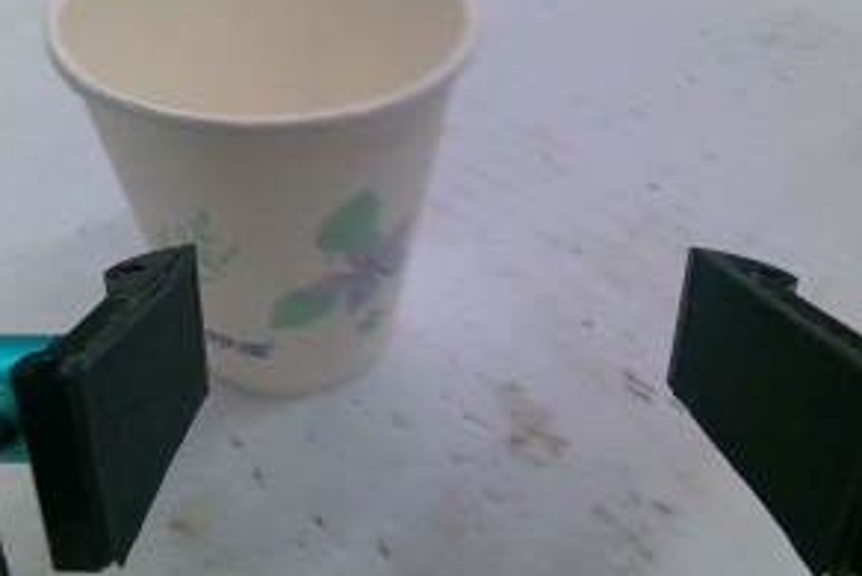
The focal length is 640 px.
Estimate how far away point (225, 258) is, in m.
0.108
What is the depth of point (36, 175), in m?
0.199
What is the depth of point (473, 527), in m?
0.130
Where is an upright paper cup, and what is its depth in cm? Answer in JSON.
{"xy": [264, 146], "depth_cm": 8.8}
